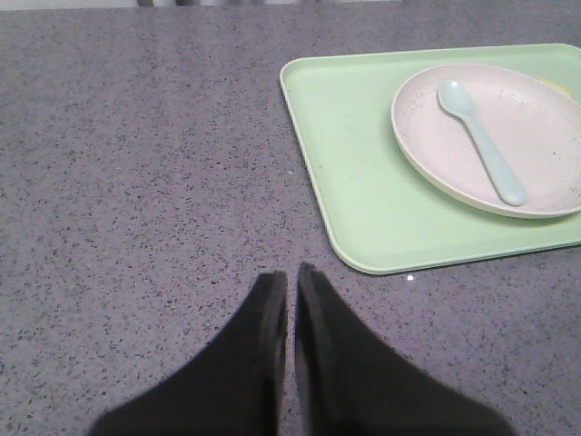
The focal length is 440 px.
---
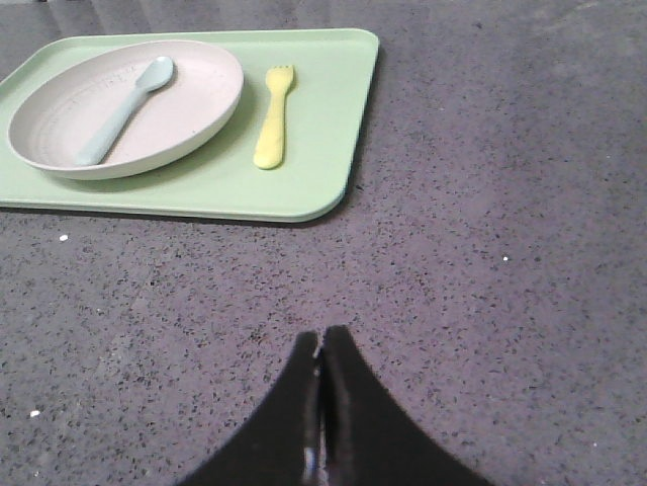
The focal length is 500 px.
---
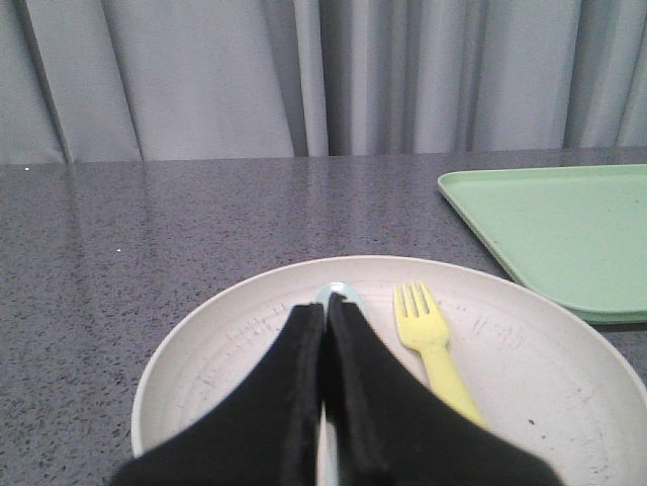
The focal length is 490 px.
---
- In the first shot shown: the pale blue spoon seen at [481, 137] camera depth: 421 mm
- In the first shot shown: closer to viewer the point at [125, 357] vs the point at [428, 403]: the point at [428, 403]
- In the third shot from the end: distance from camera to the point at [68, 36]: 496 mm
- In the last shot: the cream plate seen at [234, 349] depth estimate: 257 mm
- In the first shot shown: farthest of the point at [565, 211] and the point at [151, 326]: the point at [565, 211]
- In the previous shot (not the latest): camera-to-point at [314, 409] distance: 81 mm
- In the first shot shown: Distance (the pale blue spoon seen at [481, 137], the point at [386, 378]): 397 mm
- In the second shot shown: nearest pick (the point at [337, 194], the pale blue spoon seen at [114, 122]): the point at [337, 194]
